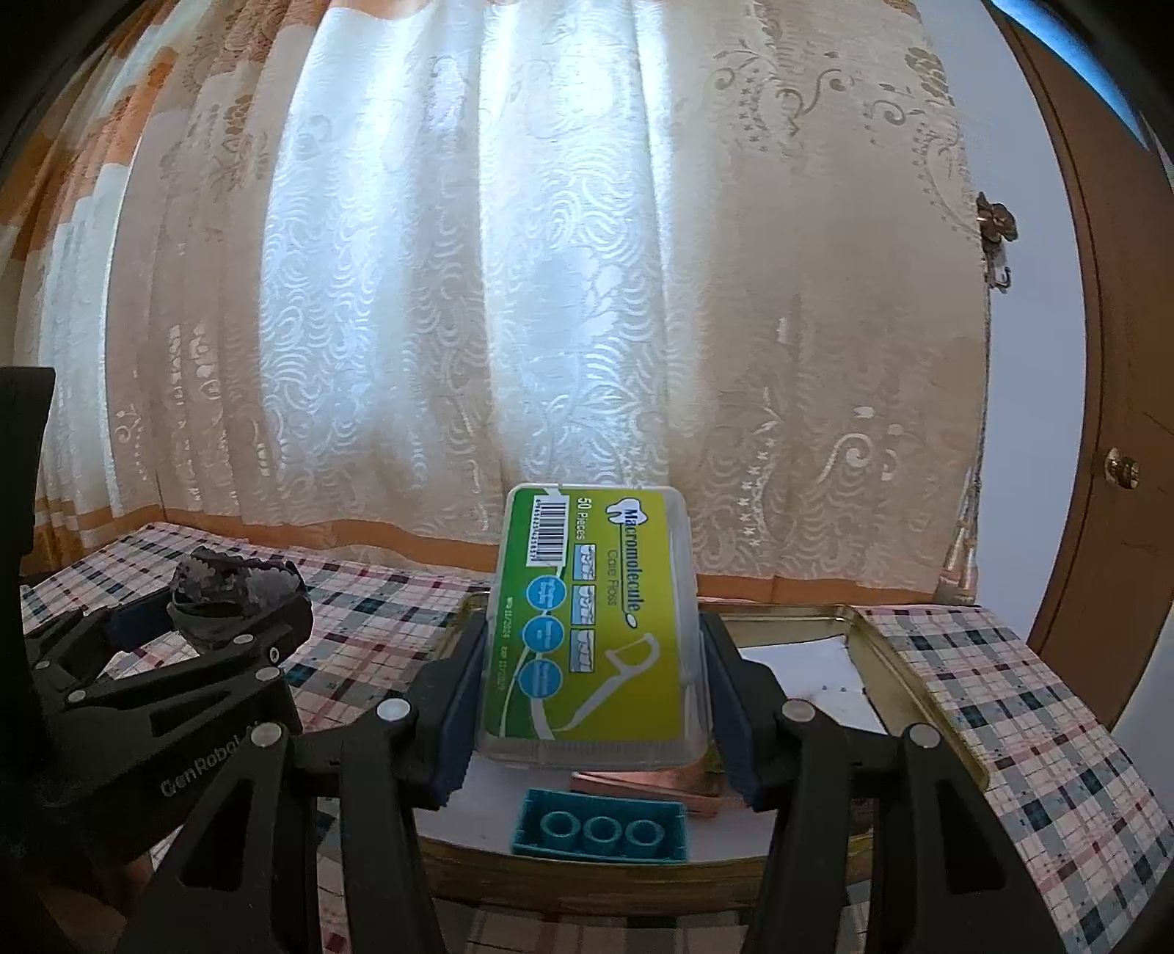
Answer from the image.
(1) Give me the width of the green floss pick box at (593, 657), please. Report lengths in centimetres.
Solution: It's about 5 cm across.
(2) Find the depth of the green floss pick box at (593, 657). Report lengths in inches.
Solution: Roughly 4 in.
